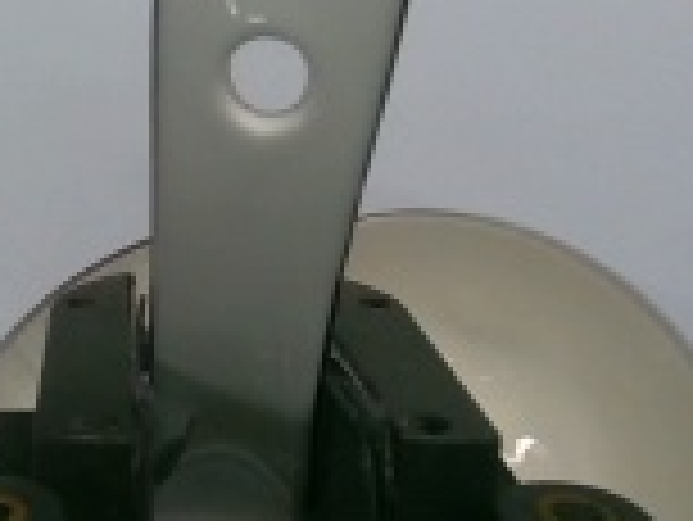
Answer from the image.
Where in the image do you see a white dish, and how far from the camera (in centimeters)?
(600,373), 23.0 cm

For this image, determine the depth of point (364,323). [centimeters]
9.9

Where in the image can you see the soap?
not in view

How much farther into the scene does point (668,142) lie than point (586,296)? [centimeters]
11.6

